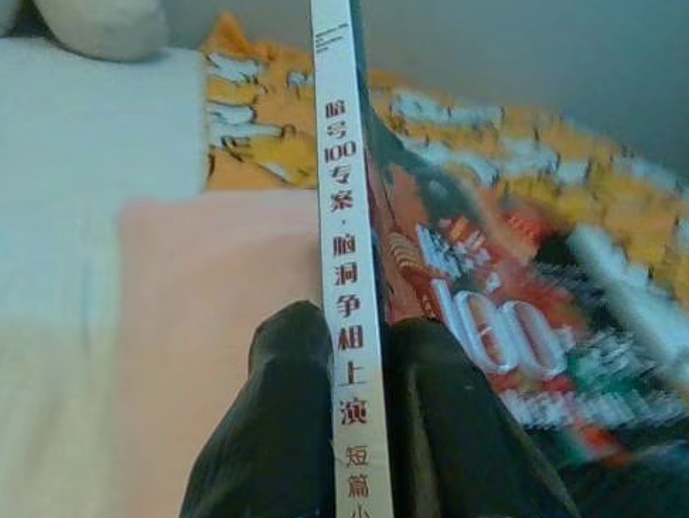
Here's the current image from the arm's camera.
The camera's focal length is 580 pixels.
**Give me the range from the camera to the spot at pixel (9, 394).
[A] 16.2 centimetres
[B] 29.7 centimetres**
B

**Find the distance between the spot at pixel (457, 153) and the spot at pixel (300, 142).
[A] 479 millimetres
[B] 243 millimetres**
B

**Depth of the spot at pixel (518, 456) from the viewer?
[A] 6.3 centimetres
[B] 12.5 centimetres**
A

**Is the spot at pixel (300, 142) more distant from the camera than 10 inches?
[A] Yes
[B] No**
A

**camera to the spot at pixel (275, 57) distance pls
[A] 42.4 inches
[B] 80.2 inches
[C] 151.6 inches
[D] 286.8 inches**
A

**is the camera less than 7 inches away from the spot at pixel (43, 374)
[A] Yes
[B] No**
B

